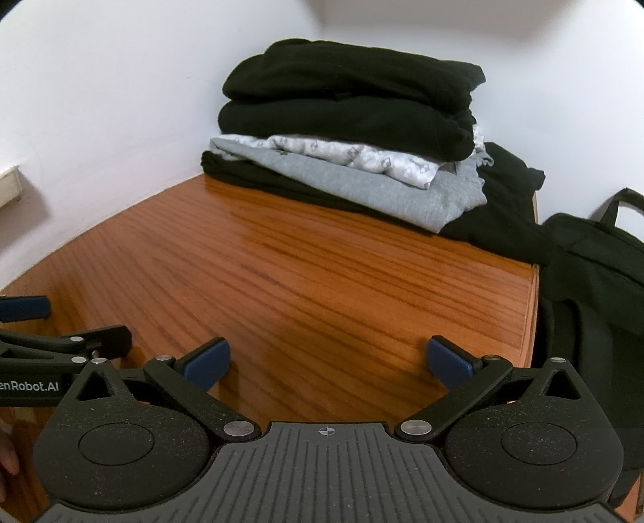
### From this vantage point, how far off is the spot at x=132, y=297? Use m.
0.186 m

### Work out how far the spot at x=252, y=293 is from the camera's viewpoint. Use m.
0.190 m

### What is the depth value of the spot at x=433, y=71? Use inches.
8.3 in

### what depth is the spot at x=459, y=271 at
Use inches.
8.1 in

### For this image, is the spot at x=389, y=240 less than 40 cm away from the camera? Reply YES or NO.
YES

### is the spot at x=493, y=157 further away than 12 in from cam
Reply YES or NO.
YES

